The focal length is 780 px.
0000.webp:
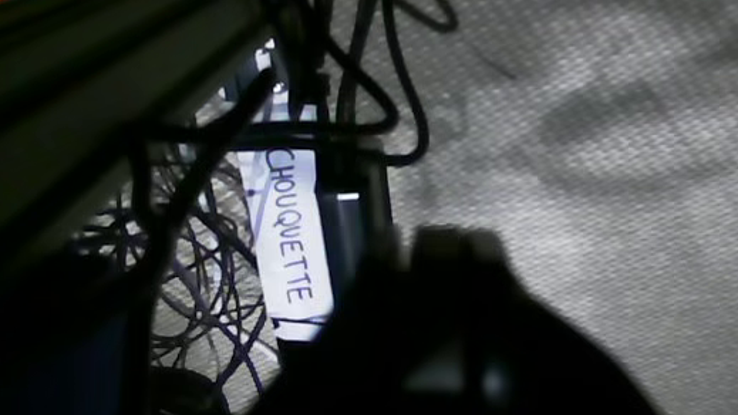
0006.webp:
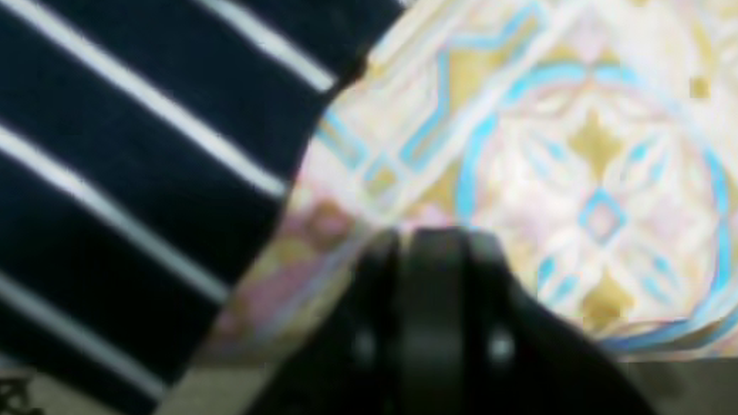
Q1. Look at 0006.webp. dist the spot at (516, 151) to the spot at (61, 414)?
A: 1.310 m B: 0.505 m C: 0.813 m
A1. C

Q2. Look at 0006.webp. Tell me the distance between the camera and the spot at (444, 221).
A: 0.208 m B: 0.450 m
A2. A

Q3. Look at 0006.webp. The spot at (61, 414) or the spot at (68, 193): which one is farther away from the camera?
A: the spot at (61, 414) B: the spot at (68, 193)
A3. A

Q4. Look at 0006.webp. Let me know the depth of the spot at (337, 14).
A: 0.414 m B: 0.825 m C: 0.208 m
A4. C

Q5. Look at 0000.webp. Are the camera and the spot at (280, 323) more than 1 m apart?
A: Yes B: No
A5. B

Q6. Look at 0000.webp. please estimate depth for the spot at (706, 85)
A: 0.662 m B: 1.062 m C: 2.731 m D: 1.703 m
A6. A

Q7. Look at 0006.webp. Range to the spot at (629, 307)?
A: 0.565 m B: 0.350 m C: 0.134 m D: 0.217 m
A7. D

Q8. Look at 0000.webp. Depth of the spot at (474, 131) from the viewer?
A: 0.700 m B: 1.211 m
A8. A

